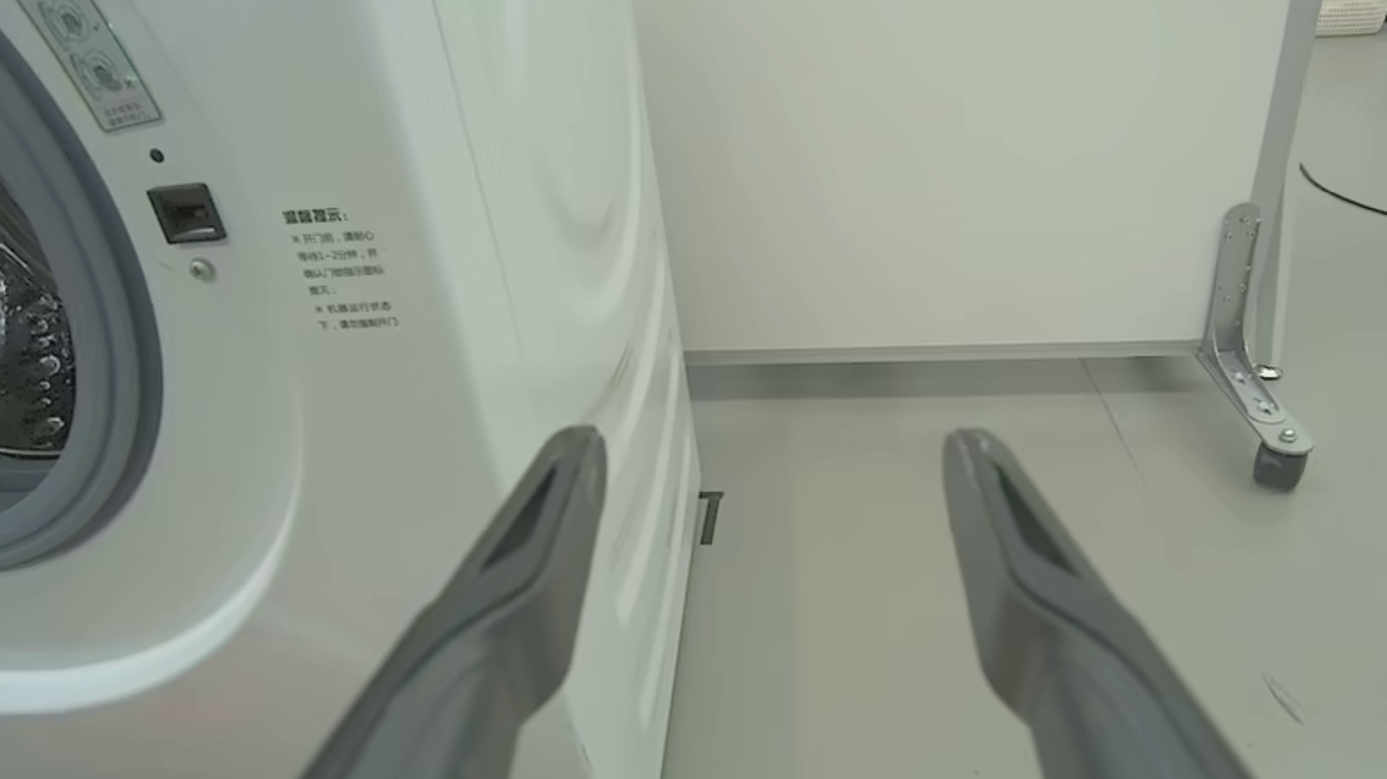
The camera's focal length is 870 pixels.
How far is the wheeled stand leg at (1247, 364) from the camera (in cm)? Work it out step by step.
Physical span ≈ 24.4 cm
Endpoints: (1221, 242), (1274, 488)
Span in pixels = √((1274 − 1221)² + (488 − 242)²) = 252 px
Distance = focal length × physical span ÷ span in pixels = 870 × 24.4 ÷ 252 = 84.2 cm
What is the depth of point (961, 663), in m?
0.67
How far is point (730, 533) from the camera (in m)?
0.82
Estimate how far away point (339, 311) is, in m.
0.29
